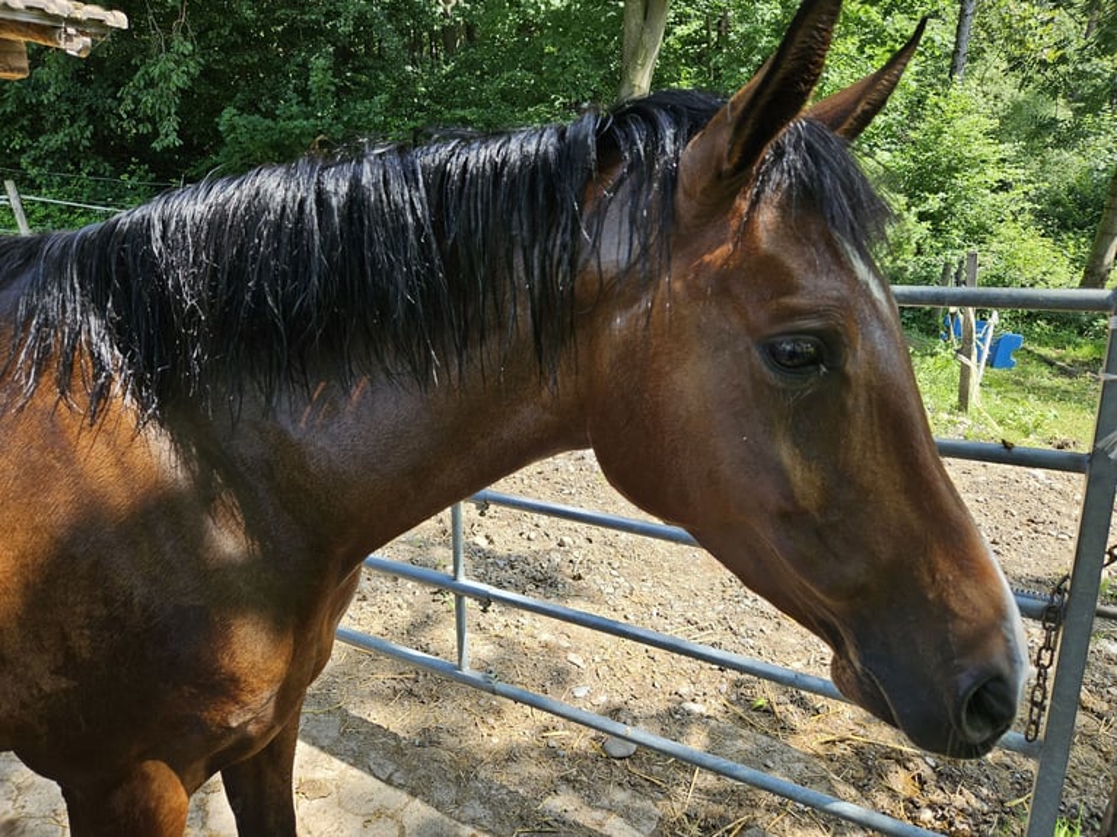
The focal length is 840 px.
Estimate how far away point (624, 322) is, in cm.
81.1
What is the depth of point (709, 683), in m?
1.832
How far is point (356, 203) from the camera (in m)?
0.868
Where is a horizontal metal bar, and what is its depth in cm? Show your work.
Location: (645, 637)
Edges: (365, 562), (1036, 748)
Size in the image = √((1036 − 365)² + (748 − 562)²) = 696 px
Real size ≈ 115.8 cm
Depth = focal length × real size ÷ size in the image = 840 × 115.8 ÷ 696 = 139.8 cm
